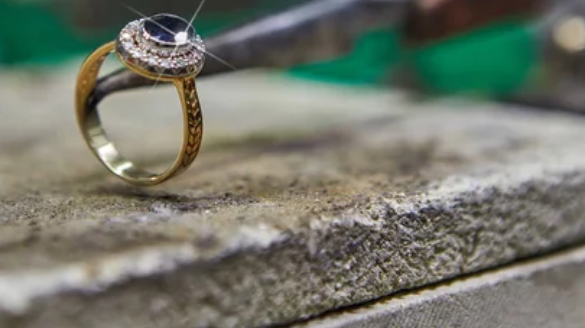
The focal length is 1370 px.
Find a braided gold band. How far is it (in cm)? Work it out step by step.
Position in the image: (106, 143)
Endpoints: (75, 87), (194, 158)
Size in the image = √((194 − 75)² + (158 − 87)²) = 139 px
True size ≈ 2.1 cm
Distance from the camera = focal length × true size ÷ size in the image = 1370 × 2.1 ÷ 139 = 20.7 cm
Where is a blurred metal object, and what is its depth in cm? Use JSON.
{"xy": [374, 7], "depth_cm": 27.3}
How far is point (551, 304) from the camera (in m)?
0.212
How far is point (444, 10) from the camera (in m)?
0.300
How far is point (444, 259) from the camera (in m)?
0.199
